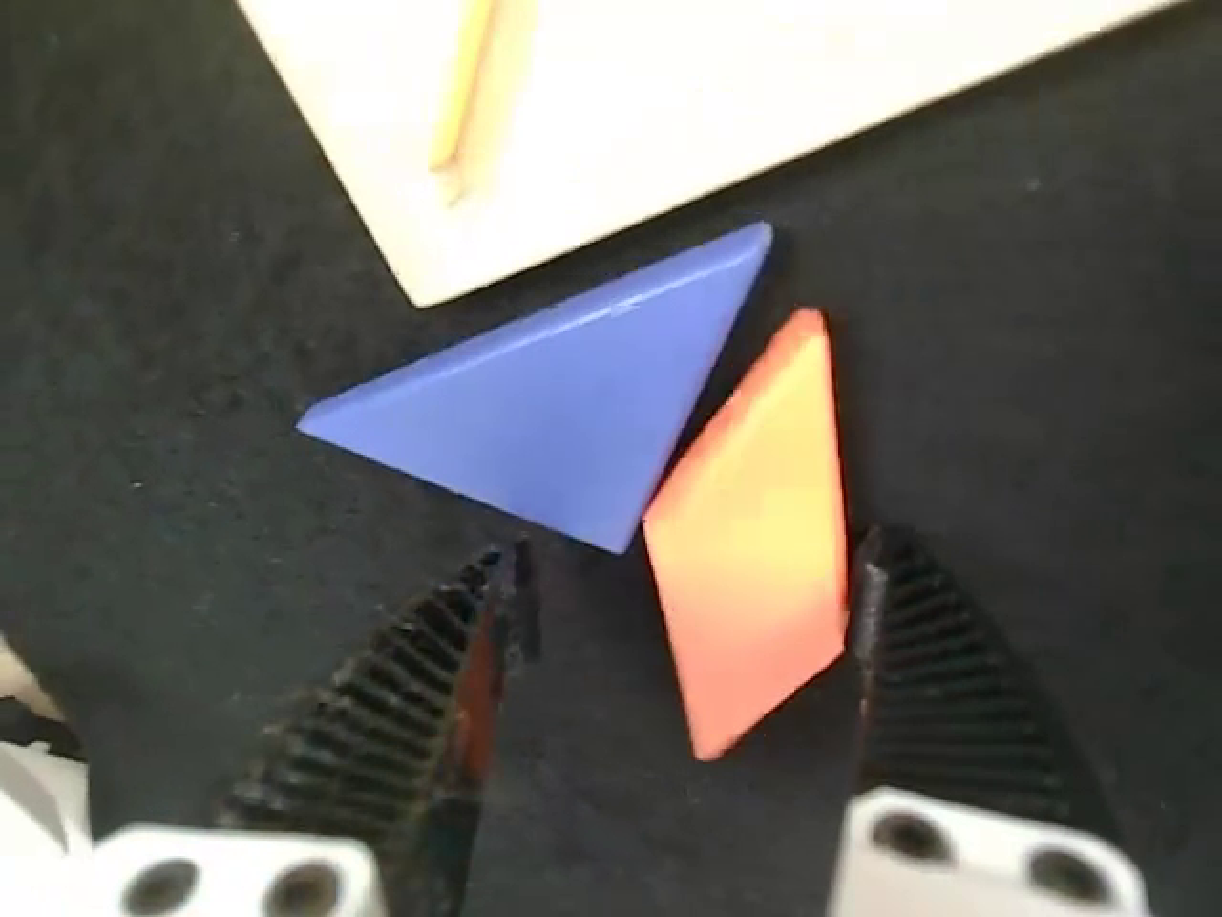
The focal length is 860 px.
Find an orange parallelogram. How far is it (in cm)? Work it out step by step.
Location: (745, 524)
Edges: (647, 543), (843, 527)
Apparent size = √((843 - 647)² + (543 - 527)²) = 197 px
Real size ≈ 2.6 cm
Distance from the camera = focal length × real size / apparent size = 860 × 2.6 / 197 = 11.4 cm
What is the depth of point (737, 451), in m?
0.109
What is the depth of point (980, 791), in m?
0.083
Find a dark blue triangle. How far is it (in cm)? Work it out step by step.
Location: (548, 419)
Edges: (530, 316), (624, 546)
Apparent size = √((624 - 530)² + (546 - 316)²) = 248 px
Real size ≈ 3.4 cm
Distance from the camera = focal length × real size / apparent size = 860 × 3.4 / 248 = 11.8 cm
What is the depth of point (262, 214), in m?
0.111
